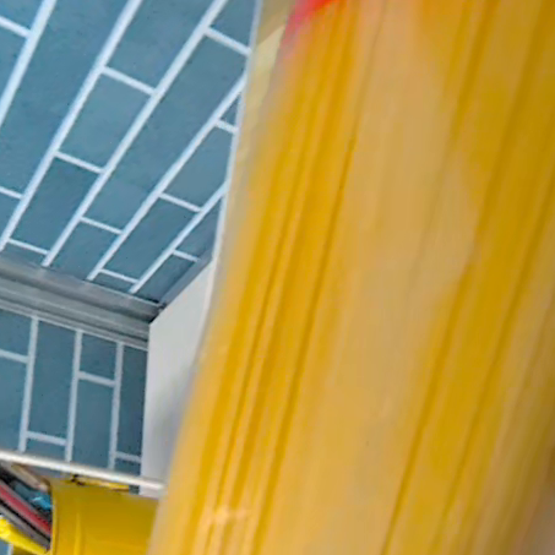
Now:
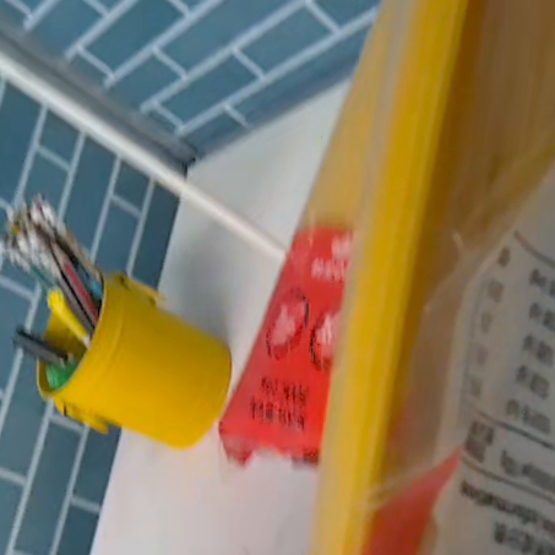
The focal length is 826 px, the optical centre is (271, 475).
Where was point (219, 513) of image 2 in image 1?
out of view
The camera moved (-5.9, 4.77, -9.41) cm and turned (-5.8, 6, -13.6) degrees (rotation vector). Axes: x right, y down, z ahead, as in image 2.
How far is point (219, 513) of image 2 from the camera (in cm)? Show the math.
In image 1: out of view, so can't triangulate
Depth by eye ≈ 59.7 cm
